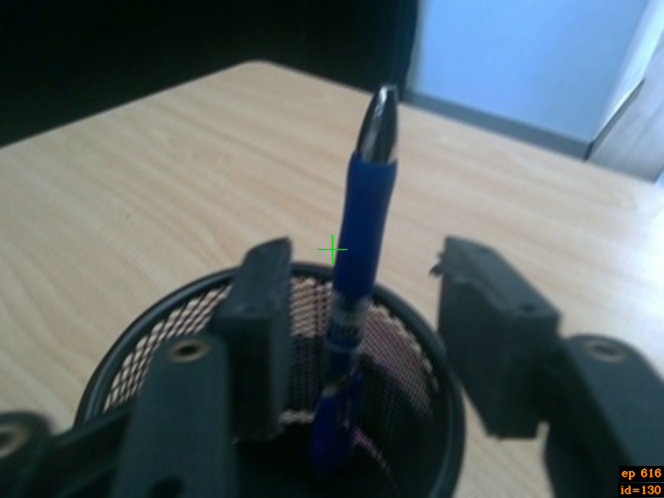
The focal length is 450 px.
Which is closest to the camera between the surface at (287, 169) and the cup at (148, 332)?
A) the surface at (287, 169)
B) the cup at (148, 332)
B
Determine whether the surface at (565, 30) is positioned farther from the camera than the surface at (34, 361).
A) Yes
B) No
A
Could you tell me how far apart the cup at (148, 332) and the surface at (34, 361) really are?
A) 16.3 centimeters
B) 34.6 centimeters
A
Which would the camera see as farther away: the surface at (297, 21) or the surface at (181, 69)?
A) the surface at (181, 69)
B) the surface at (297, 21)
B
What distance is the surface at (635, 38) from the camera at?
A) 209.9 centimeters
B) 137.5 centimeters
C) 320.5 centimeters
B
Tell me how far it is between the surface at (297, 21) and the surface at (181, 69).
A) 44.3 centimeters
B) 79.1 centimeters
A
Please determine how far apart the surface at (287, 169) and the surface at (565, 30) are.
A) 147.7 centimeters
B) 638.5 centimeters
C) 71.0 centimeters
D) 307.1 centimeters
A
